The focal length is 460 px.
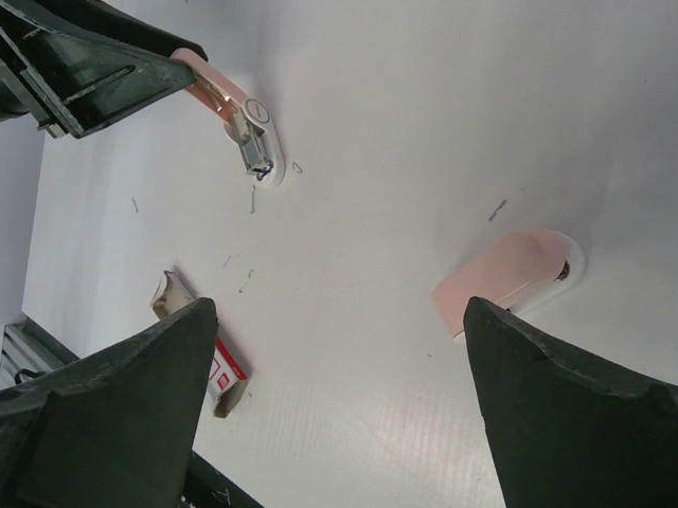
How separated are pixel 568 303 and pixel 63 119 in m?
0.308

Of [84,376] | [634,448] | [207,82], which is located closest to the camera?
[634,448]

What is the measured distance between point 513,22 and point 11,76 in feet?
0.931

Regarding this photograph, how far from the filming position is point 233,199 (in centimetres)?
36.4

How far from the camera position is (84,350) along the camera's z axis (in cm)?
54.2

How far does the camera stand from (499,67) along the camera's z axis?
0.223 metres

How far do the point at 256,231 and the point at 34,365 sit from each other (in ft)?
1.698

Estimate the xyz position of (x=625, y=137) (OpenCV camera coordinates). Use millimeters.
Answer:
(118, -48, 183)

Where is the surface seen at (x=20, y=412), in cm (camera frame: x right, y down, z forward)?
(-4.4, 2.2, 6.2)

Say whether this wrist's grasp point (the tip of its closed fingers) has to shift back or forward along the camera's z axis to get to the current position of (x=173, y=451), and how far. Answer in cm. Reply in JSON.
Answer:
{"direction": "back", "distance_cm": 3.8}

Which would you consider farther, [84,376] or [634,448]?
[84,376]

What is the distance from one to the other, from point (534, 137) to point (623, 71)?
0.138 feet

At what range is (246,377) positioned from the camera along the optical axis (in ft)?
1.083

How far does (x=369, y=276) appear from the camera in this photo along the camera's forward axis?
0.876ft

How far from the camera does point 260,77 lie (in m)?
0.354

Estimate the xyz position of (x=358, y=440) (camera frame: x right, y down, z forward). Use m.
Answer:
(0.011, 0.108, 0.262)

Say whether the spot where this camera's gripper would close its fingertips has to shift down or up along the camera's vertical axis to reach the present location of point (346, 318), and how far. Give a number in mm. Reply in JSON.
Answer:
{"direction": "down", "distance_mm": 21}

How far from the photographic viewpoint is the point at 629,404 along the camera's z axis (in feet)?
0.217

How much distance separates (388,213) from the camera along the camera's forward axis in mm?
261

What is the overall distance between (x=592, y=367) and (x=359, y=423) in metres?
0.193

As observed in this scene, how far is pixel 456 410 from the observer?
8.80 inches

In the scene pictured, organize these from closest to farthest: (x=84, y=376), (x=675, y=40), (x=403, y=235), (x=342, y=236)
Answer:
(x=84, y=376) → (x=675, y=40) → (x=403, y=235) → (x=342, y=236)

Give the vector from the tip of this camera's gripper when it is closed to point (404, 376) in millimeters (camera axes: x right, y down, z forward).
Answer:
(35, 49, 96)

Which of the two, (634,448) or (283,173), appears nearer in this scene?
(634,448)

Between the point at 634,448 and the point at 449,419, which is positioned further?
the point at 449,419

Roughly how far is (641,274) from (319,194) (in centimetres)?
18.7

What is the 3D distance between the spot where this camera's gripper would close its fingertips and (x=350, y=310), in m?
0.126
